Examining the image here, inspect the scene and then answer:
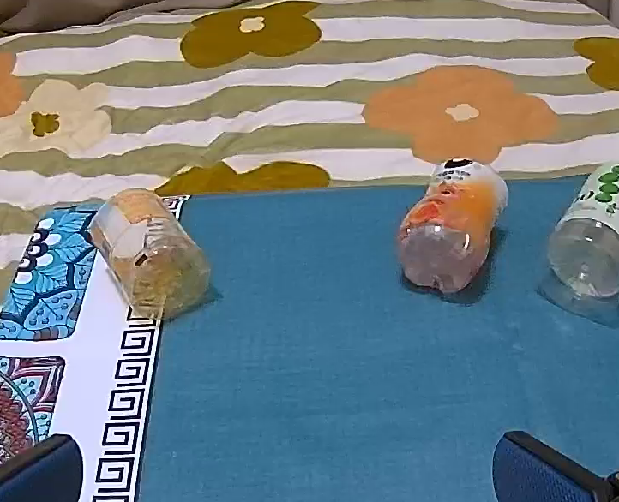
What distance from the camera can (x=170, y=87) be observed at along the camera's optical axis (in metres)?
1.068

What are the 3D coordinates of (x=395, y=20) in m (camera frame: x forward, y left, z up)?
(1.155, -0.164, 0.439)

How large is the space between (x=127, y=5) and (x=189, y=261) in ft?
3.886

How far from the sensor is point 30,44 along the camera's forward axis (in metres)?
1.199

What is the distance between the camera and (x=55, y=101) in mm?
1079

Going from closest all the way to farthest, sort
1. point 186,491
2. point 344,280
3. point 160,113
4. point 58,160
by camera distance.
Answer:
1. point 186,491
2. point 344,280
3. point 58,160
4. point 160,113

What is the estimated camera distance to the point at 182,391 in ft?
1.262

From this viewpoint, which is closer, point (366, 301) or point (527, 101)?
point (366, 301)

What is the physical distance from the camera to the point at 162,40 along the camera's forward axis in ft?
3.835

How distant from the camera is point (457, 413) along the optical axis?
1.189 feet

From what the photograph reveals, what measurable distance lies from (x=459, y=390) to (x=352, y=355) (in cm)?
7.1

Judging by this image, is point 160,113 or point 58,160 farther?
point 160,113

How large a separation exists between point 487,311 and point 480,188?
0.084m

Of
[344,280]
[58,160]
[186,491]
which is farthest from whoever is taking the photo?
[58,160]

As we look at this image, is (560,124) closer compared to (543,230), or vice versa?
(543,230)

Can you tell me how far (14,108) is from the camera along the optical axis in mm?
1081

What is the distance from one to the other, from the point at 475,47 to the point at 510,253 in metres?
0.739

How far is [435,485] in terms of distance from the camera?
33.0 cm

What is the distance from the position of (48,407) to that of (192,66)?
0.849 m

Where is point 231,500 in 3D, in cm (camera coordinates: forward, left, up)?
(32.9, 4.3, -13.6)

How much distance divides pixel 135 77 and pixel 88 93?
3.55 inches

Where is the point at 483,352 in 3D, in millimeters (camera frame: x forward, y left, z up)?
(394, -111, -64)

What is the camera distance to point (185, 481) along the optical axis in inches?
13.32
